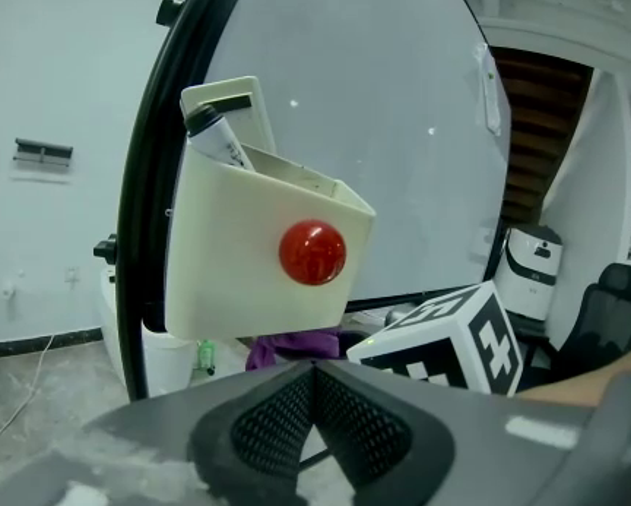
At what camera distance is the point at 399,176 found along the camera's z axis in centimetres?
33.4

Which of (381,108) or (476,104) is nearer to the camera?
(381,108)

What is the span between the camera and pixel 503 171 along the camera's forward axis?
779 millimetres

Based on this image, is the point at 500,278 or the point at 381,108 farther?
the point at 500,278

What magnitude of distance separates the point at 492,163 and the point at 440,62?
0.506 meters

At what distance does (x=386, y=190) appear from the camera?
324 millimetres

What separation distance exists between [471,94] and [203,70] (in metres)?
0.645

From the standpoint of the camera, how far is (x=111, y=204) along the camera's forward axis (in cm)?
92.0

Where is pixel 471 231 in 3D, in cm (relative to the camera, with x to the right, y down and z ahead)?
(51.3, -6.9, 64.8)

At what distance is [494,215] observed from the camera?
0.812 m

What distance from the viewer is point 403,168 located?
336 mm

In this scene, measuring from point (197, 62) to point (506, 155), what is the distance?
1.196m

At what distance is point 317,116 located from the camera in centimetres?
21.7

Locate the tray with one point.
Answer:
(257, 249)

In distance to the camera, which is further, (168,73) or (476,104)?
(476,104)

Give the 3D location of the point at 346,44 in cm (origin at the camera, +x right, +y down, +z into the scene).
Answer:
(4.0, -25.3, 20.8)

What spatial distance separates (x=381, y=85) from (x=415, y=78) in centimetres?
10.4

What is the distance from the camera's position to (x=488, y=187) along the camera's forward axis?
668 millimetres
